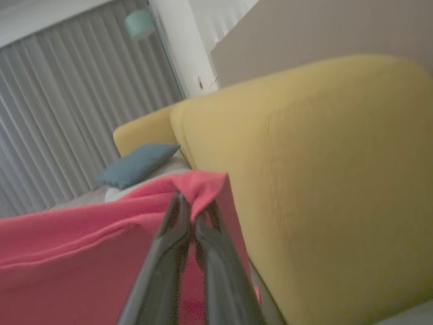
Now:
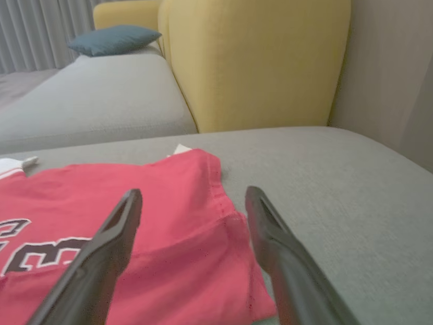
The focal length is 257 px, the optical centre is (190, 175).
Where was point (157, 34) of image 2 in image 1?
[177, 146]
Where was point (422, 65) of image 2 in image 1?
out of view
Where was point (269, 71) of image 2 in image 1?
[368, 235]
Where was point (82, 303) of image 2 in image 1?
on the gripper
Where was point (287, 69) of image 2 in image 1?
[392, 223]
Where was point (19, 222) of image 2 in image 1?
out of view
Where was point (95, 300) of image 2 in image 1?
on the gripper
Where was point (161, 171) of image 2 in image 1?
out of view
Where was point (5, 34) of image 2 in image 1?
[43, 175]
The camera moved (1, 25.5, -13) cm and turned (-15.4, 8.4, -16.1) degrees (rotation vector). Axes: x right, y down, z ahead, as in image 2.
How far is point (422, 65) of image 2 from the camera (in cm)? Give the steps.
In image 1: out of view, so can't triangulate
Estimated depth ≈ 40.7 cm
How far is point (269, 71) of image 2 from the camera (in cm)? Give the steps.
In image 1: (368, 235)
Lens distortion: small
Without the rotation = (368, 235) rotated by (15.4, -8.4, 16.1) degrees = (300, 200)
Shift in y = 200 − 71 = 129 px
Pixels from centre = 200 − 175 = 25 px
Depth = (focal length × move down − pixels from centre × move ahead) / shift = (257 × 25.5 − 25 × (-13)) / 129 = (6553.5 − (-325)) / 129 = 6878.5 / 129 = 53.3 cm
